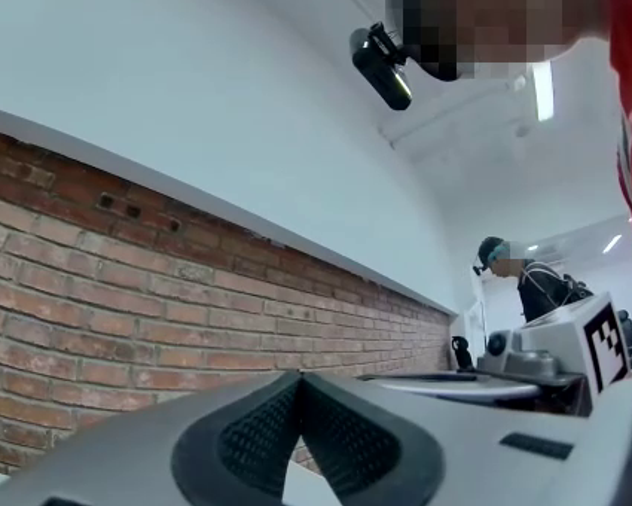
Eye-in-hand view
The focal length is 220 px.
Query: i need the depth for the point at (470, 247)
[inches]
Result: 110.5
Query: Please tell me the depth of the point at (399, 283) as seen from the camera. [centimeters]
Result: 132.0
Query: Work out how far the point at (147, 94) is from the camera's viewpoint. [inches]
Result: 18.0
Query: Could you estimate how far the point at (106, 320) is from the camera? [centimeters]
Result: 38.7
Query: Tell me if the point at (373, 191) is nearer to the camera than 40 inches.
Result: no
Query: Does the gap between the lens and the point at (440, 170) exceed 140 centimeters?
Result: yes
